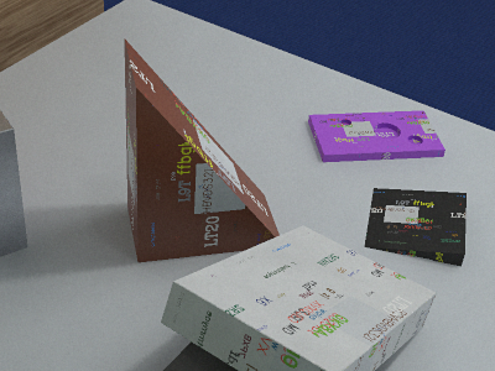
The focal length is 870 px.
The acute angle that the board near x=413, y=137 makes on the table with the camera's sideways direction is 9 degrees.
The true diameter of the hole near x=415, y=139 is 1.5 centimeters.
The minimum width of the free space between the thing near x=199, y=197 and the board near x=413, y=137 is 7.7 centimeters.
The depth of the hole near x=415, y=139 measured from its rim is 0.5 centimeters.
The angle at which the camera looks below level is 40 degrees.
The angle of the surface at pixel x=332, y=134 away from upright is 90 degrees.
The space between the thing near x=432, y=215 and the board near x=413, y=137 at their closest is 4.1 centimeters.
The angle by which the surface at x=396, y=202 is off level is 10 degrees.
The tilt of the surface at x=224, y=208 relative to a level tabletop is 90 degrees.
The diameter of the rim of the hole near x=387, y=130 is 2.7 centimeters.
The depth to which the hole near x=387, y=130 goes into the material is 0.6 centimeters.
